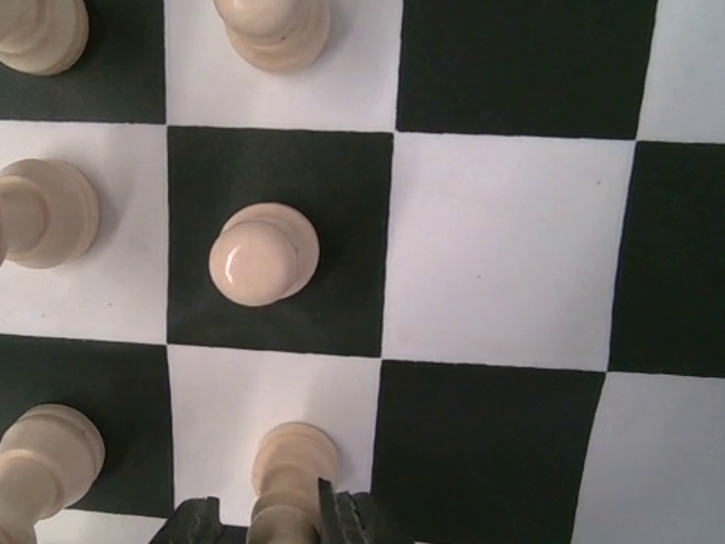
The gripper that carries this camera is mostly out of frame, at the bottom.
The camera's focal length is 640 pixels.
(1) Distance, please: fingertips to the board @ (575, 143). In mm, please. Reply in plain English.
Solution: Close to 74mm.
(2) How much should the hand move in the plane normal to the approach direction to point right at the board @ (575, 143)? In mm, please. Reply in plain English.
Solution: Shift 45mm to the right and 52mm up.
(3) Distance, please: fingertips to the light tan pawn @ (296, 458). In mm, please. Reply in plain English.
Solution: Close to 16mm.
